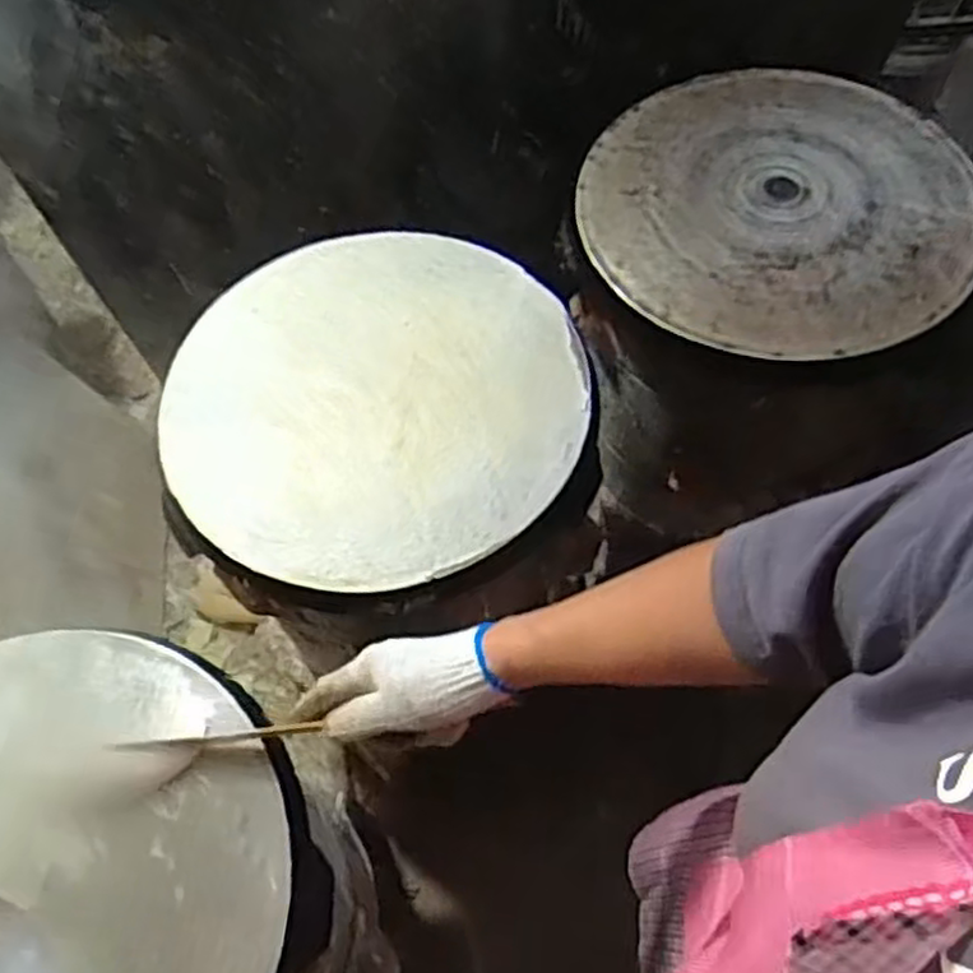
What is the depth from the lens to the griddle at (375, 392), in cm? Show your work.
Edge pixels: (156, 416), (591, 416)
Real size across the view ≈ 39.2 cm
Size in pixels = 591 - 156 = 435 px
Focal length ≈ 870 px
Distance = focal length * real size / size in pixels = 870 * 39.2 / 435 = 78.4 cm
